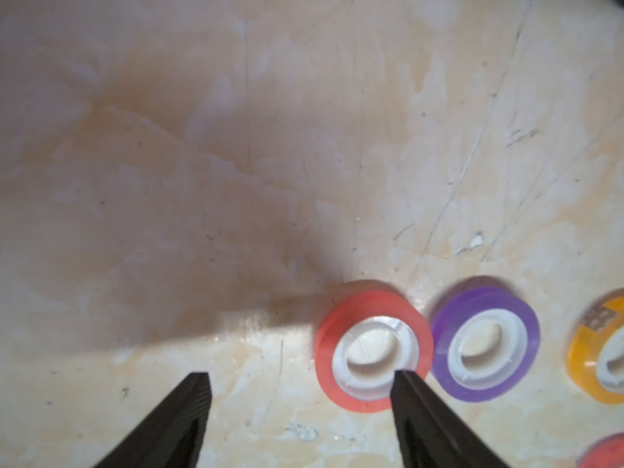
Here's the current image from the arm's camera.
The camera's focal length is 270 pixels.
If this photo were mirrored horizontally, would the purple tape roll at (482, 377) appear to the left or right of the orange tape roll at (608, 342)?
right
Starting at the orange tape roll at (608, 342) in the picture, which horizontal direction leads toward the purple tape roll at (482, 377), left or right?
left
